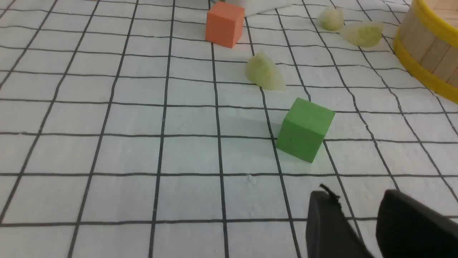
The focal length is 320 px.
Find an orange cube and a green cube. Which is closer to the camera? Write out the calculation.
Orange cube: at (224, 24), depth ≈ 36.6 cm
Green cube: at (304, 130), depth ≈ 25.4 cm
Depths: 25.4 < 36.6
Closer to the camera: green cube
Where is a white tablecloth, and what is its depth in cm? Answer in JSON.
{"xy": [107, 150], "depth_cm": 25.4}
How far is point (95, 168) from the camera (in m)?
0.24
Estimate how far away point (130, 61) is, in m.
0.34
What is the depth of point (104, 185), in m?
0.23
